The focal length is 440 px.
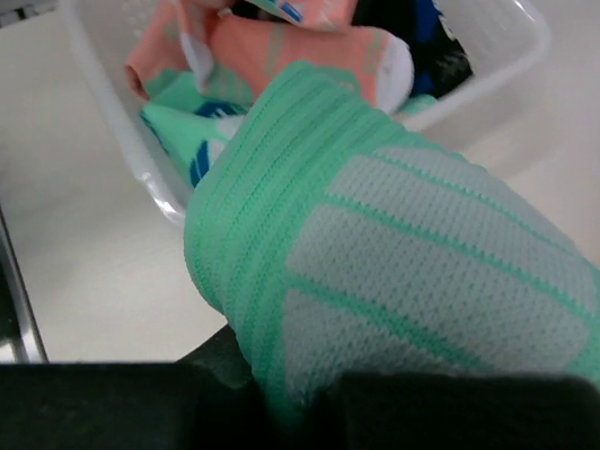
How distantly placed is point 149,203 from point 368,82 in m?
0.225

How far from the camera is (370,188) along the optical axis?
0.211 feet

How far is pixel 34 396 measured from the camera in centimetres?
3.3

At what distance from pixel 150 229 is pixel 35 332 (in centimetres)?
12.7

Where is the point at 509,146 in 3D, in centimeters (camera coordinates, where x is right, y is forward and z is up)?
(21.1, 44.0, 8.0)

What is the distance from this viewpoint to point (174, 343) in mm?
371

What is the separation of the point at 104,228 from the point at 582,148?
47.4 centimetres

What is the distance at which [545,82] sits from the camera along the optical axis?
46.7 centimetres

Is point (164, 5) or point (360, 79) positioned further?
point (164, 5)

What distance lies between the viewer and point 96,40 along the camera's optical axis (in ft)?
1.189

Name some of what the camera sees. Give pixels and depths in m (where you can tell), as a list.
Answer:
- pale table (67, 238): 0.399 m
- white basket (495, 64)
- mint green sock (395, 249): 0.061 m

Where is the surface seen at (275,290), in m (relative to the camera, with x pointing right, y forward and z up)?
(-0.004, 0.066, -0.010)

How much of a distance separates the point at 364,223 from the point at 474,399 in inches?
1.28

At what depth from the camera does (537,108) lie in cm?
45.6

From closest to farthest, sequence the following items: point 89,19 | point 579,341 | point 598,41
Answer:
point 579,341 < point 89,19 < point 598,41

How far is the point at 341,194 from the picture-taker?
65 millimetres

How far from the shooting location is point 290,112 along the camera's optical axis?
2.81 inches

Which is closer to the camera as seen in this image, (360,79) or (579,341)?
(579,341)
